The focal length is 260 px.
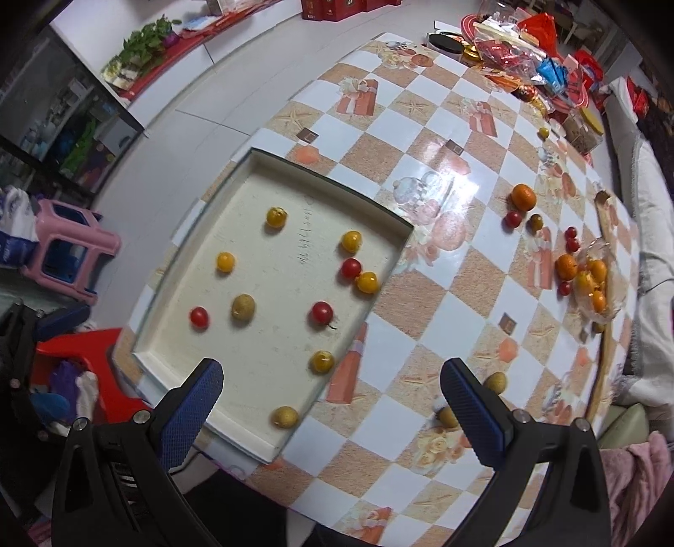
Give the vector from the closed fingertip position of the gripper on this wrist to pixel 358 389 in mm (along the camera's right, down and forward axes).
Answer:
(28, 72, 130)

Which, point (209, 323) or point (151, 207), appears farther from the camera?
point (151, 207)

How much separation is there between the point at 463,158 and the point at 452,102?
0.414ft

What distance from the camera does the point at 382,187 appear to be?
28.9 centimetres

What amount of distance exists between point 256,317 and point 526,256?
1.133 feet

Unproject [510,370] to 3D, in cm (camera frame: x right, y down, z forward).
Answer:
(22.1, 10.2, 25.0)

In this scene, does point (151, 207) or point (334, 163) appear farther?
point (151, 207)

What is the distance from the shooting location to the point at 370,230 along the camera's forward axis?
0.911 ft

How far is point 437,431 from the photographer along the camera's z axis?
246 mm

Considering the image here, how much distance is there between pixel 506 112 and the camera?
0.304 m

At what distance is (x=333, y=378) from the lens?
262 millimetres

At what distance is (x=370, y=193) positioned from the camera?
0.289 m

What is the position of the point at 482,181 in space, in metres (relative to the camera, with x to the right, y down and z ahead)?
(0.206, -0.144, 0.286)

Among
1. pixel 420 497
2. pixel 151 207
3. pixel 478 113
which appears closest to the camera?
pixel 420 497

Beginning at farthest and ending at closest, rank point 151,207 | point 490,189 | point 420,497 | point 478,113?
1. point 151,207
2. point 478,113
3. point 490,189
4. point 420,497

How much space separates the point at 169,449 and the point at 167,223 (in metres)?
1.100

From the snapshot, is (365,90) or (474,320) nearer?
(474,320)

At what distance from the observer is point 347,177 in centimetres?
29.3

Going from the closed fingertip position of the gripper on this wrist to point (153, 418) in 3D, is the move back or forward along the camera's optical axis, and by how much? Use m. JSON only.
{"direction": "back", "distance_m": 0.065}

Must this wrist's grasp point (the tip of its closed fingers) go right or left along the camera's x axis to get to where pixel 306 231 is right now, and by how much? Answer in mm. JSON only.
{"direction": "left", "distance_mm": 27}

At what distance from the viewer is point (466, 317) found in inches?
10.37

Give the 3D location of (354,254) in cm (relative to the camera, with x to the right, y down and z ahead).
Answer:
(2.6, -3.5, 27.5)

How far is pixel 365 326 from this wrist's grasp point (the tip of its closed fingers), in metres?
0.143

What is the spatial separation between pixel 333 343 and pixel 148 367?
0.725 ft

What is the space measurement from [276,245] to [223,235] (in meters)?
0.068

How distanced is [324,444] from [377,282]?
18.8 centimetres

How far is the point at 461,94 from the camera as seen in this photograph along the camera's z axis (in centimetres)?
31.1
